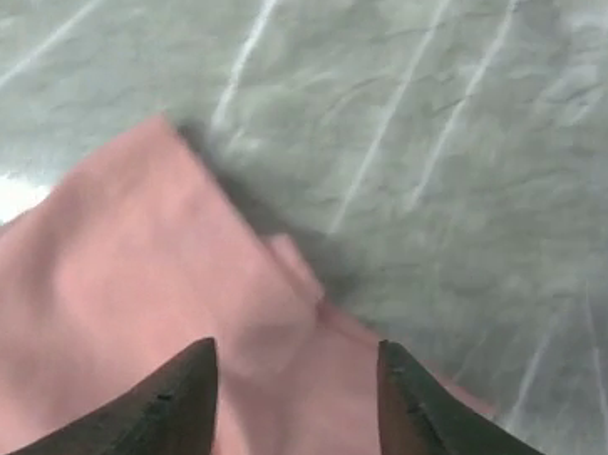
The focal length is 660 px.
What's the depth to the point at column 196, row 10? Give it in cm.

about 19.4 cm

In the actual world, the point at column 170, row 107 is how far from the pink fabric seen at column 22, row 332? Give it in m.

about 0.076 m

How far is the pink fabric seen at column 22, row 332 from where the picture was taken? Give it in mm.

about 182 mm

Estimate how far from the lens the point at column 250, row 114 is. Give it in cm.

about 19.3 cm

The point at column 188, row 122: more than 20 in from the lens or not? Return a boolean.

false

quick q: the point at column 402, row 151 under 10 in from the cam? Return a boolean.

true

